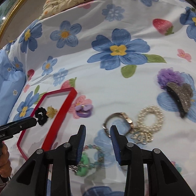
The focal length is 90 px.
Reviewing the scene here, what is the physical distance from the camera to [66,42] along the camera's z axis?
0.418 meters

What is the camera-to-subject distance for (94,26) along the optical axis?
0.363 metres

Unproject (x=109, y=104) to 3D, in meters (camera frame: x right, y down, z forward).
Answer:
(0.029, 0.016, 0.231)

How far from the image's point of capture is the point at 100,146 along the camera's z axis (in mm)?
172

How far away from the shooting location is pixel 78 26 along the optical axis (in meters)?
0.364

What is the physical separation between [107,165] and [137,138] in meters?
0.078

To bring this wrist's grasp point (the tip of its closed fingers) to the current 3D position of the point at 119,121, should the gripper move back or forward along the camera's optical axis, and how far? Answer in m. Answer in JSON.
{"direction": "forward", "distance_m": 0.068}

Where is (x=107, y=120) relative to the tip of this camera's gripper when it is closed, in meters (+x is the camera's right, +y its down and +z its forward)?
(0.023, 0.007, 0.078)

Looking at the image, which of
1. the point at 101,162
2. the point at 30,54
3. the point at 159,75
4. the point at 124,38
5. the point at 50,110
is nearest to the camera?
the point at 101,162

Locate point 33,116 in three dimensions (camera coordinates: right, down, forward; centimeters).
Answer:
(-28.9, 7.9, 33.8)

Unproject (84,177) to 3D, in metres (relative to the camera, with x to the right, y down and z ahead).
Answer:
(-0.025, 0.156, 0.131)

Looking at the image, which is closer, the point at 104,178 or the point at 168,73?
the point at 104,178

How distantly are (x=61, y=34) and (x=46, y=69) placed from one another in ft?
0.797

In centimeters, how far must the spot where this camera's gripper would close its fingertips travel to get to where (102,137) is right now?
7.0

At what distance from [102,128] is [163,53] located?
36.8cm

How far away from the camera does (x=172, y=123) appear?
0.138 meters

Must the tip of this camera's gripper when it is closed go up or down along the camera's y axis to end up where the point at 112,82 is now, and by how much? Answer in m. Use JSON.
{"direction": "up", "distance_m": 0.090}

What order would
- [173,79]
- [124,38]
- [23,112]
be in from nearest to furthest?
[173,79]
[124,38]
[23,112]

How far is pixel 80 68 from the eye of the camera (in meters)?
0.390

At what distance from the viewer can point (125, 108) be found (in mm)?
208

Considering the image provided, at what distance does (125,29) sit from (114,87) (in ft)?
1.070

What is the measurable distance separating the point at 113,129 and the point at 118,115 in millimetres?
101

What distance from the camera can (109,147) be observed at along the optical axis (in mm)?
165

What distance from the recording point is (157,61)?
0.868 feet

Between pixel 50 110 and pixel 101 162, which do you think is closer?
pixel 101 162

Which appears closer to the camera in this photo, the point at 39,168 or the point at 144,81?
the point at 39,168

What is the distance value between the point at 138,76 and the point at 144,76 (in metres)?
0.020
